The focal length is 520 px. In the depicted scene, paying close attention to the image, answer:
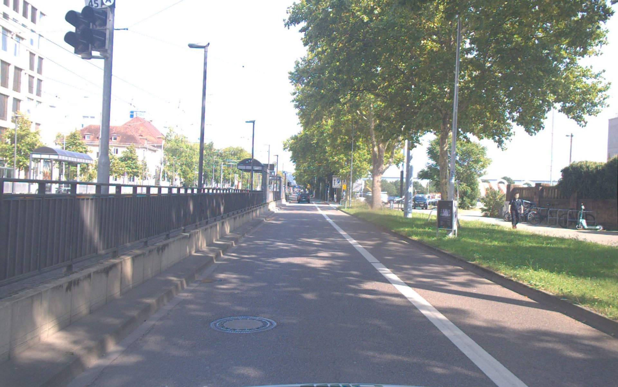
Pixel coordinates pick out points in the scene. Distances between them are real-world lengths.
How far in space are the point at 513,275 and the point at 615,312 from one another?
2.80 metres

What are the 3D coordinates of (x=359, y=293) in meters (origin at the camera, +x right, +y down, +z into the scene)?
(0.70, 1.52, 8.02)

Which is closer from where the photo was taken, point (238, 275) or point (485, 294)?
point (485, 294)

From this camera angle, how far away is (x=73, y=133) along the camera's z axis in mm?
66840

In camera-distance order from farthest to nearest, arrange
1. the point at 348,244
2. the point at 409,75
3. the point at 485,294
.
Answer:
the point at 409,75, the point at 348,244, the point at 485,294

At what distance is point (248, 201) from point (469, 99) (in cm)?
1125

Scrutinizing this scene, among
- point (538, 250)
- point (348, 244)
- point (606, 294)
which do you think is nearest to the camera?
point (606, 294)

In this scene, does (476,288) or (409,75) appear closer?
(476,288)

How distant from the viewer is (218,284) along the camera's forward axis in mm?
8565

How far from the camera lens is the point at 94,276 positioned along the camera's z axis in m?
5.86

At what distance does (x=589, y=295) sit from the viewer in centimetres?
710

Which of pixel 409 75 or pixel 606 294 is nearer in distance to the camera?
pixel 606 294

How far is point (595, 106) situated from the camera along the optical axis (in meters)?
21.9

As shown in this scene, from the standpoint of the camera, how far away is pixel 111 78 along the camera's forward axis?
717 centimetres

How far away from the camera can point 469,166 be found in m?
67.5

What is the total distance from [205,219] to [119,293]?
6998 millimetres

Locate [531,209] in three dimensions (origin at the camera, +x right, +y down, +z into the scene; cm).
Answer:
(1233, 103, 2950)

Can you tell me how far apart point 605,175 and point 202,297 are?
2515 cm

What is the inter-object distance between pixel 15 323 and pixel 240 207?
17638 mm

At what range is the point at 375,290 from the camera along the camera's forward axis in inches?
329

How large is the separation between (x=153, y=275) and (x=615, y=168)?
80.3ft

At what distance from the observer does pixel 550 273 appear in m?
9.02

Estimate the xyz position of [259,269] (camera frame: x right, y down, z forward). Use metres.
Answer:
(-1.10, 1.51, 10.49)
